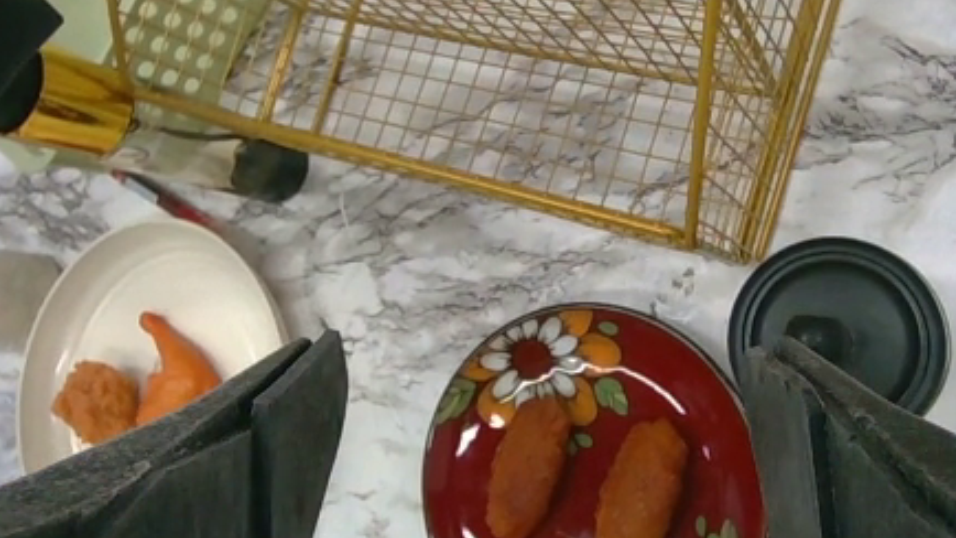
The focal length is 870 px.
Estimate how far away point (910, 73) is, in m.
0.355
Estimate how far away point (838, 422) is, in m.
0.103
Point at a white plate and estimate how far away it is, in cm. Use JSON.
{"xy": [161, 267], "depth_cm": 49.2}
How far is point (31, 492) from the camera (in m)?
0.082
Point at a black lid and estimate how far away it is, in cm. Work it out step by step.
Position in the image: (835, 292)
Endpoints: (739, 299), (949, 338)
Size in the image = √((949 − 739)² + (338 − 299)²) = 214 px
True size ≈ 5.9 cm
Distance = focal length × true size ÷ size in the image = 870 × 5.9 ÷ 214 = 24.0 cm
